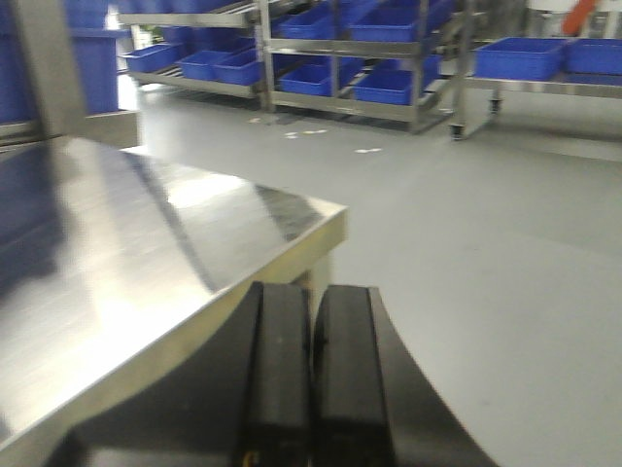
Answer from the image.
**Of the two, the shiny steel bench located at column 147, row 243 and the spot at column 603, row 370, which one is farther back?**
spot at column 603, row 370

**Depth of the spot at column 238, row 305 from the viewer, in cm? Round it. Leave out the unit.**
11

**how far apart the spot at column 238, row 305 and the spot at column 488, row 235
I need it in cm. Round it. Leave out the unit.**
190

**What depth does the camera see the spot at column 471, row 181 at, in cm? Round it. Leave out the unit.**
233

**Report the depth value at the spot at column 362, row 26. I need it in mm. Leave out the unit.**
3010

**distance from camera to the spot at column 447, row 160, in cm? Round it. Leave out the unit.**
260

